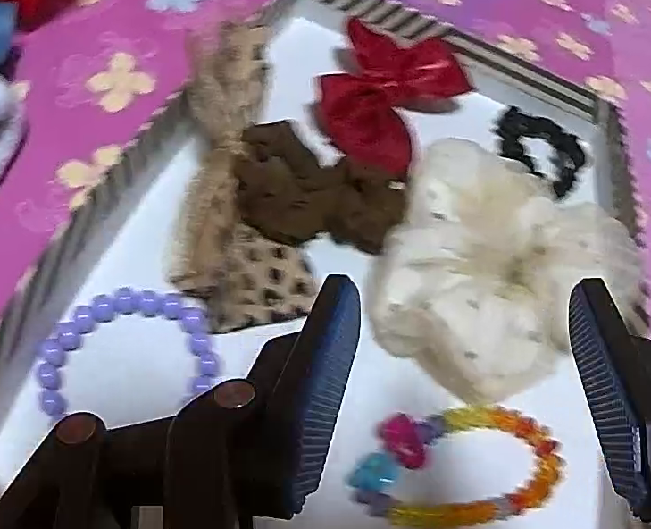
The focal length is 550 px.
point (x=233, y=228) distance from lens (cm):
21.1
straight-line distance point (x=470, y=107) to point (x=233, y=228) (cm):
18.7
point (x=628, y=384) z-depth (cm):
7.5
